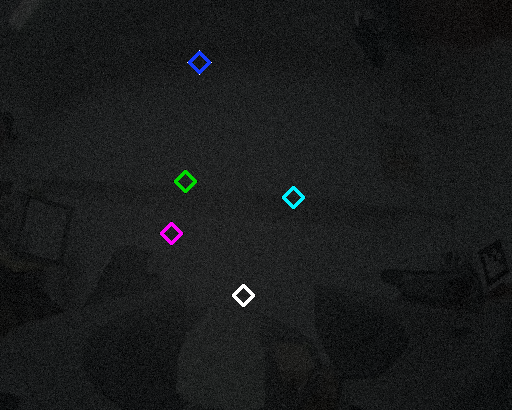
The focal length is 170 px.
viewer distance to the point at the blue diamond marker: 56.0 inches
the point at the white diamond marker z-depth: 41.4 inches
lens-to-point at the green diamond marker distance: 43.8 inches
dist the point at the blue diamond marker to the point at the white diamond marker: 86.4 inches
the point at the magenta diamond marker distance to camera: 46.6 inches
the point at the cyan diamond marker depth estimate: 42.4 inches
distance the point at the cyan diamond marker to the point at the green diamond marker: 29.0 inches
